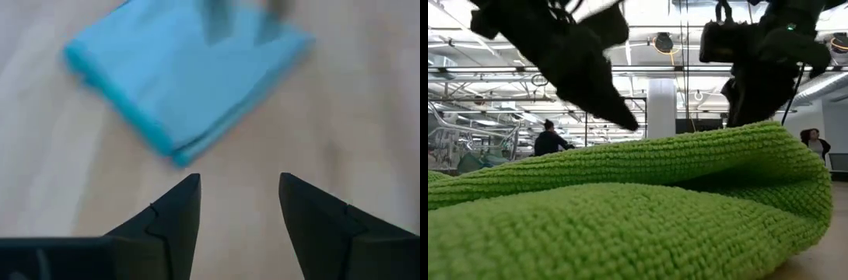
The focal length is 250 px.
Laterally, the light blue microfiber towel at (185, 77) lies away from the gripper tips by 4.1 cm to the left.
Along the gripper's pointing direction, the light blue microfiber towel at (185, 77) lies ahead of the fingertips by 14.4 cm.
